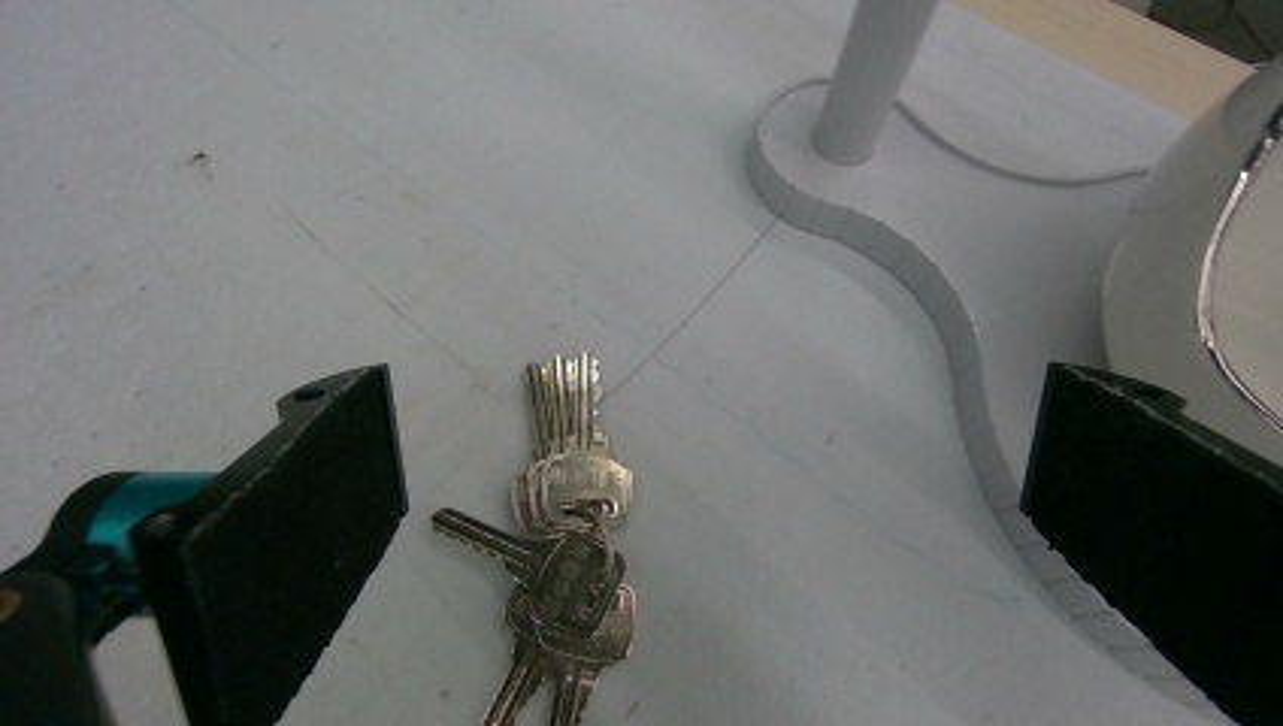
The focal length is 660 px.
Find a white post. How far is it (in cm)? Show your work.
Pixel: (857, 104)
Opposite edges: (840, 61), (898, 87)
Span in the image = sqrt((898 - 840)^2 + (87 - 61)^2) = 64 px
Real span ≈ 1.8 cm
Depth = focal length * real span / span in the image = 660 * 1.8 / 64 = 18.6 cm
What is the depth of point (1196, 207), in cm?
13.0
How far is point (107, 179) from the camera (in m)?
0.220
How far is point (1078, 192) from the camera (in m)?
0.208
